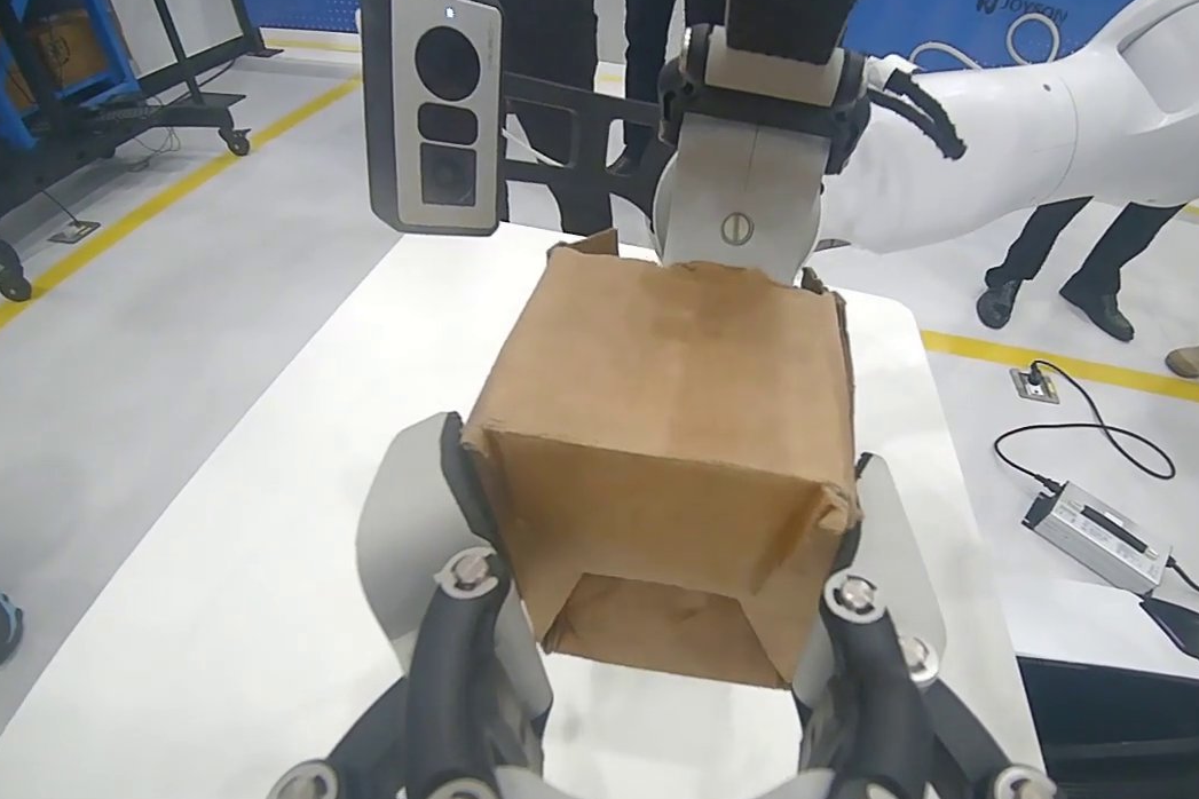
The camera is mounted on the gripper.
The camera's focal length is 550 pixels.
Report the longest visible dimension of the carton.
10.3 cm
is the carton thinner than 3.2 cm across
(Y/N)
N
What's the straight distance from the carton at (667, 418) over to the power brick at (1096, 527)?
139.8 cm
